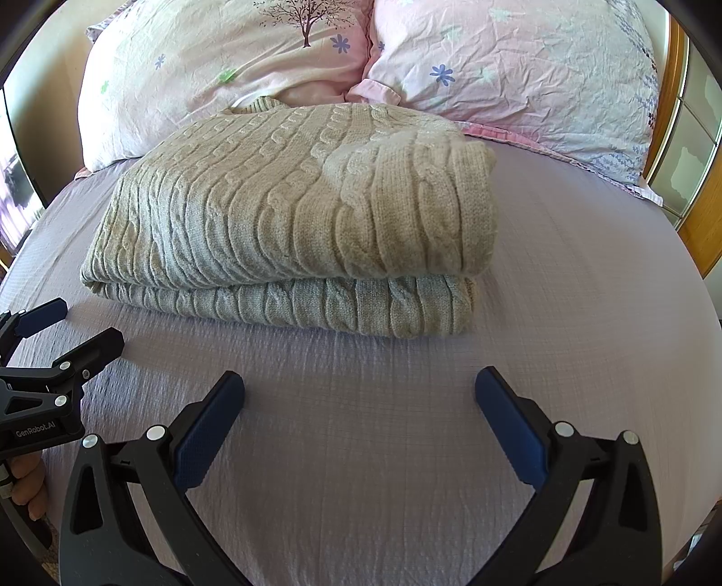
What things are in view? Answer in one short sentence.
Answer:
A folded beige cable-knit item and floral pillows are on a bed with a greyish-purple sheet, with black and blue grippers and part of a hand nearby.
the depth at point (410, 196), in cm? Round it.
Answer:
8 cm
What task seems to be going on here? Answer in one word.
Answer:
Folding
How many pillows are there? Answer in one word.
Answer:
Two
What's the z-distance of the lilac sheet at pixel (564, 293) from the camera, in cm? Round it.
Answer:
15 cm
